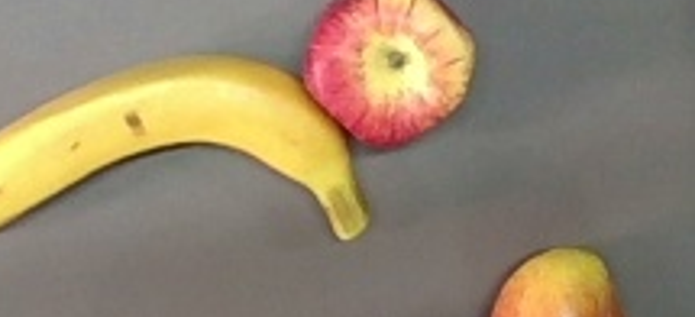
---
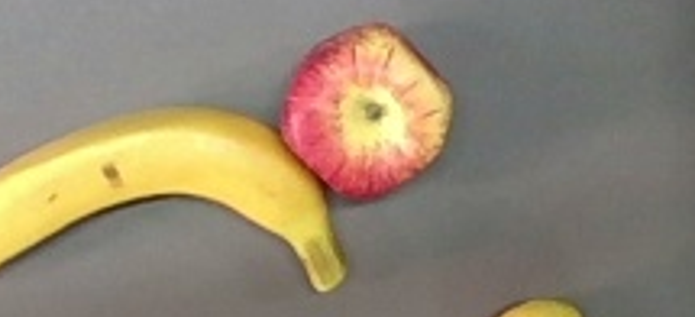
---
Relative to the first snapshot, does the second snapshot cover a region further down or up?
Up.

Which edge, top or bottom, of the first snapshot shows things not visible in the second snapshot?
Bottom.

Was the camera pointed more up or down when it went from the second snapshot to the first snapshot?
Down.

